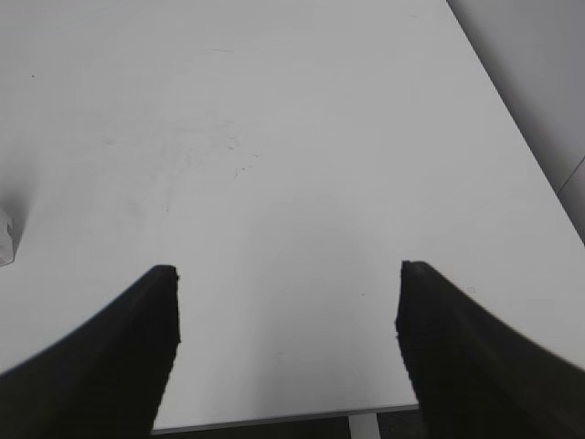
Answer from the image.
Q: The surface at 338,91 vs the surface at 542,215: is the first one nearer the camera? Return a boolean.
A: false
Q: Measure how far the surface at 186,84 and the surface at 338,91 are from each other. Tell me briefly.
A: Estimated: 18.4 cm.
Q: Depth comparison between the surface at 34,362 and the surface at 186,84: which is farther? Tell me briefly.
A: The surface at 186,84 is deeper.
